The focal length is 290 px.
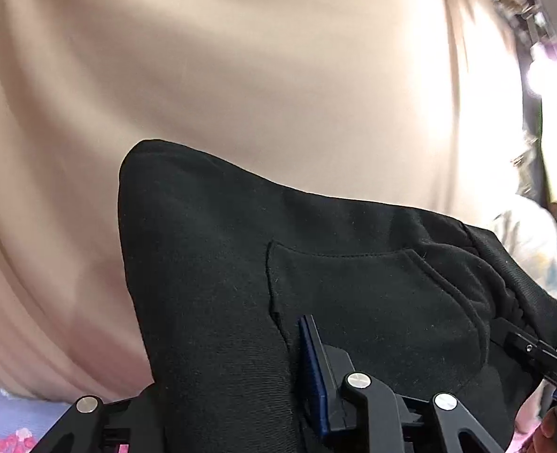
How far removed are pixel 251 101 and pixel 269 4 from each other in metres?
0.15

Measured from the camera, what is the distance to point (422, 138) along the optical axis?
46.4 centimetres

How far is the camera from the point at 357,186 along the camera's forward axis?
1.407 feet

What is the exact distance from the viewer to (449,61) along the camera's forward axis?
0.44 metres

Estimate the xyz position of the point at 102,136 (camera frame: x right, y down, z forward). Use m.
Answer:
(-0.197, -0.107, 0.276)

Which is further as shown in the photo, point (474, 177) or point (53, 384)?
point (474, 177)

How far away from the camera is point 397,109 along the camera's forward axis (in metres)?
0.42

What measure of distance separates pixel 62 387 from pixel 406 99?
801 millimetres

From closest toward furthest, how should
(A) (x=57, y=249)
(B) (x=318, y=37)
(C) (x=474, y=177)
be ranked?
(A) (x=57, y=249), (B) (x=318, y=37), (C) (x=474, y=177)

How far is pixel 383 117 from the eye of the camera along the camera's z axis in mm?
415

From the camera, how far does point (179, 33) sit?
0.887ft

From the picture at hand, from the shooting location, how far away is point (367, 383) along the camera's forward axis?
74mm

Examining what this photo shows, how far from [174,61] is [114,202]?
179mm

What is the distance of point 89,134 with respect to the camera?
10.60 inches

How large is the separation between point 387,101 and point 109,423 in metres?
0.49

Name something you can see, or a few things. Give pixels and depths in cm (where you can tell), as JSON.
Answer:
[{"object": "beige curtain", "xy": [216, 78], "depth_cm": 30.4}, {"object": "black pants", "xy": [310, 295]}]

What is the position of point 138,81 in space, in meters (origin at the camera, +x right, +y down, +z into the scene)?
(-0.155, -0.169, 0.272)

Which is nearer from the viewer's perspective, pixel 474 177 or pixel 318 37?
pixel 318 37
